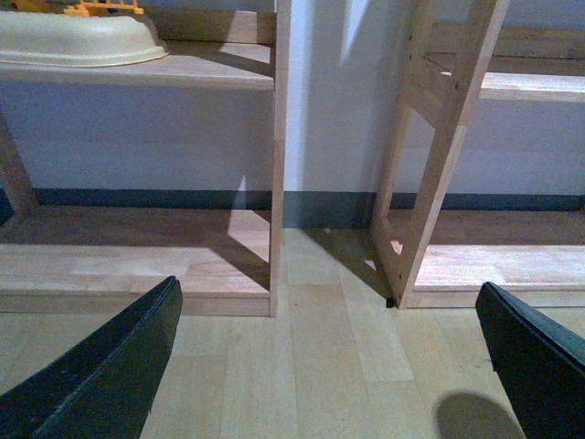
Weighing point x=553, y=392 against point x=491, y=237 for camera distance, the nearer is point x=553, y=392.
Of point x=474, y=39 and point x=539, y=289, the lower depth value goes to point x=474, y=39.
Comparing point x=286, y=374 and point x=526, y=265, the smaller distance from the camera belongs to point x=286, y=374.
